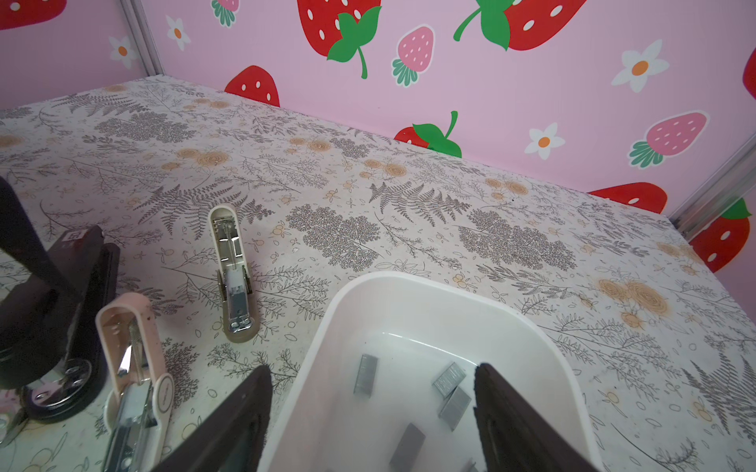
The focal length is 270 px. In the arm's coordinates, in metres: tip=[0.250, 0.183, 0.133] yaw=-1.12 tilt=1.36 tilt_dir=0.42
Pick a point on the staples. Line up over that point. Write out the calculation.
Staples: pixel (365, 380)
Where the gripper would land: (348, 469)
Offset right in the picture: about 0.011 m
Offset up in the picture: about 0.052 m
Picture right, in the arm's axes = (cos(yaw), sin(yaw)) = (cos(-1.12), sin(-1.12)) = (0.436, -0.900)
Picture up, in the arm's axes = (-sin(yaw), cos(yaw)) = (0.900, 0.436)
Move = offset right * picture right + offset up * picture up = 0.011 * (0.436, -0.900) + 0.052 * (0.900, 0.436) = (0.052, 0.013) m
New position = tip + move = (0.250, 0.183) + (0.052, 0.013) = (0.302, 0.196) m
Distance to move = sqrt(0.052^2 + 0.013^2) = 0.054 m
Lined up before the move (within 0.02 m)? 0.054 >= 0.02, so no
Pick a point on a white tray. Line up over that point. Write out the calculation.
White tray: pixel (408, 294)
Where the gripper would land: (348, 469)
Offset right in the picture: about 0.039 m
Offset up in the picture: about 0.091 m
Picture right, in the arm's axes = (cos(yaw), sin(yaw)) = (cos(-1.12), sin(-1.12)) = (0.436, -0.900)
Picture up, in the arm's axes = (-sin(yaw), cos(yaw)) = (0.900, 0.436)
Move = offset right * picture right + offset up * picture up = 0.039 * (0.436, -0.900) + 0.091 * (0.900, 0.436) = (0.099, 0.005) m
New position = tip + move = (0.250, 0.183) + (0.099, 0.005) = (0.349, 0.188) m
Distance to move = sqrt(0.099^2 + 0.005^2) = 0.099 m
Lined up before the move (within 0.02 m)? 0.099 >= 0.02, so no
